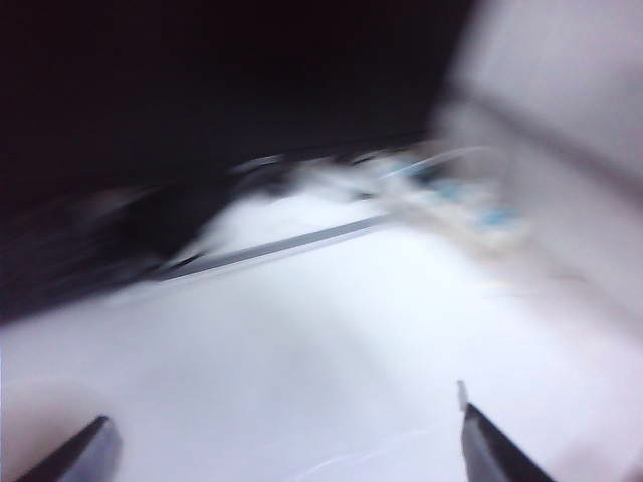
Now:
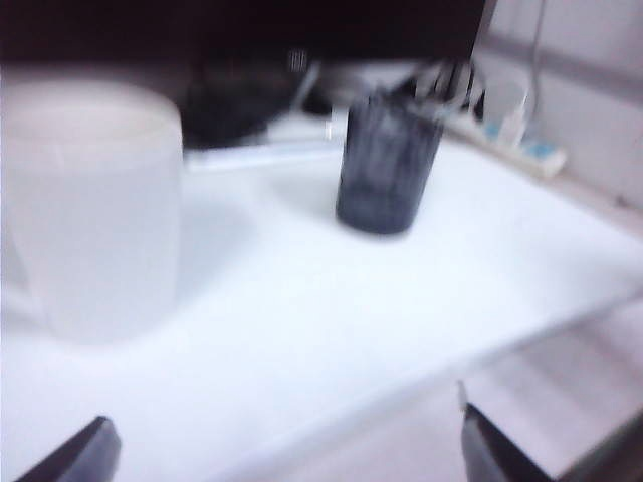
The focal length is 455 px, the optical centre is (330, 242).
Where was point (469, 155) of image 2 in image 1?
[430, 245]
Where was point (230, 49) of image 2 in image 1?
[181, 168]
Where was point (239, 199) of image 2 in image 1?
[192, 348]
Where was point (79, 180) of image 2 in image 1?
out of view
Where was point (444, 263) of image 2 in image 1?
[408, 429]
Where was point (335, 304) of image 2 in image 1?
out of view
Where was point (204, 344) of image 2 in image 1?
out of view
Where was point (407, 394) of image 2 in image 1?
out of view
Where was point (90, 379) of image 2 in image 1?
out of view
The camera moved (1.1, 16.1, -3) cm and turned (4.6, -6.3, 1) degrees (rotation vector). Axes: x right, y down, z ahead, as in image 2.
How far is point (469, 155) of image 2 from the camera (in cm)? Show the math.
Match in image 1: (430, 245)
Lens distortion: small
With the camera's turn undone = (430, 245) rotated by (-4.6, 6.3, -1) degrees = (485, 280)
Disparity in y = 280 - 155 = 125 px
Pixels from centre = 280 - 242 = 38 px
Depth = (focal length * move down - pixels from centre * move ahead) / disparity = (455 * 16.1 - 38 * (-3)) / 125 = (7325.5 - (-114)) / 125 = 7439.5 / 125 = 59.5 cm
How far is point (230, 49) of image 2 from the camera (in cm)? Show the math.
Match in image 1: (181, 168)
Lens distortion: small
With the camera's turn undone = (181, 168) rotated by (-4.6, 6.3, -1) degrees = (235, 209)
Disparity in y = 209 - 49 = 160 px
Pixels from centre = 209 - 242 = -33 px
Depth = (focal length * move down - pixels from centre * move ahead) / disparity = (455 * 16.1 - (-33) * (-3)) / 160 = (7325.5 - 99) / 160 = 7226.5 / 160 = 45.2 cm
